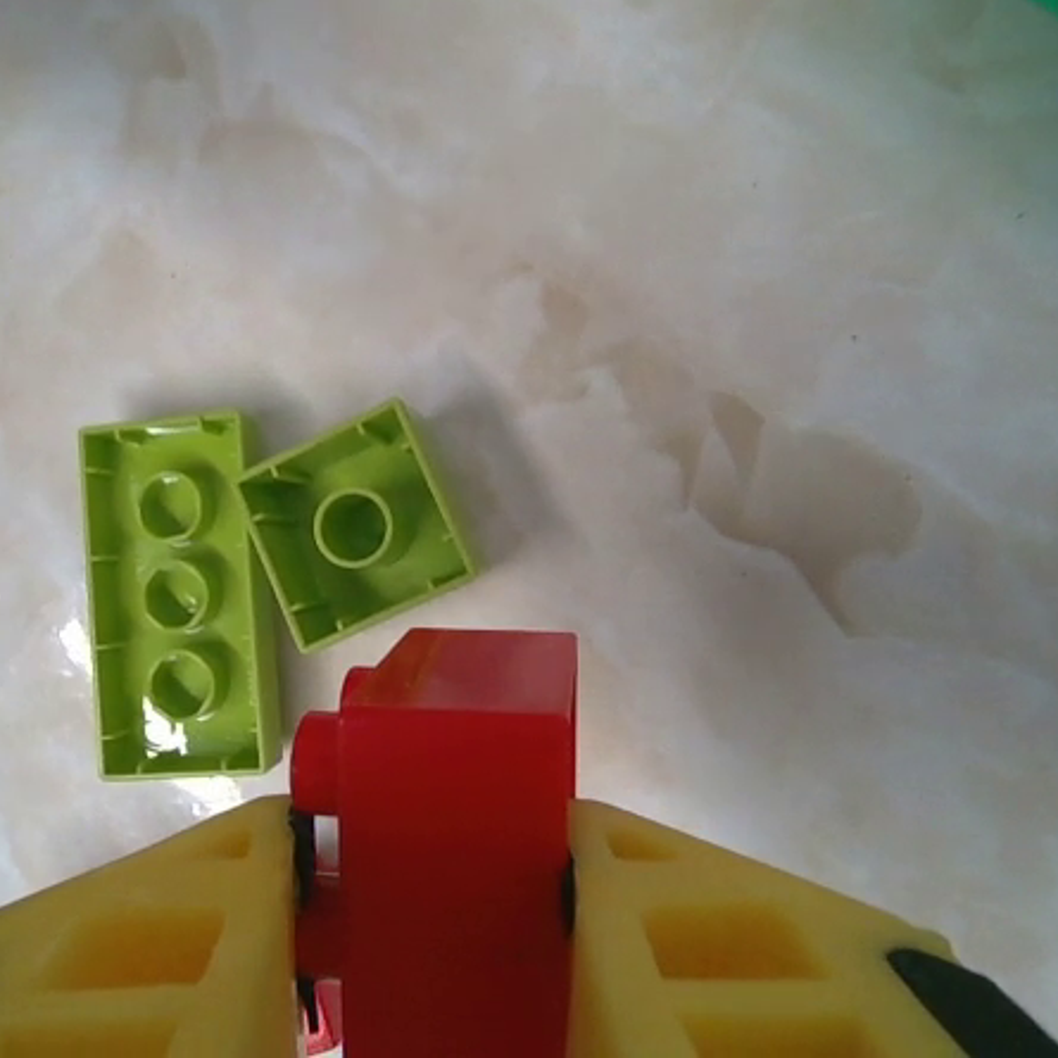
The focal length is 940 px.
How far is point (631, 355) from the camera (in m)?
0.167
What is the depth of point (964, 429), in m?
0.156
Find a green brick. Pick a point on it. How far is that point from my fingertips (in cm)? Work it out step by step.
Where the fingertips would meet: pixel (434, 850), depth ≈ 9.3 cm
Green brick: pixel (181, 635), depth ≈ 17.1 cm
Ahead = object depth - fingertip depth = 17.1 - 9.3 = 7.8 cm
Right of the fingertips ≈ -4.6 cm
Down from the fingertips ≈ -1.0 cm
Total distance = √(ahead² + right² + down²) = √(7.8² + (-4.6)² + (-1.0)²) = 9.1 cm
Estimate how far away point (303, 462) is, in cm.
15.6
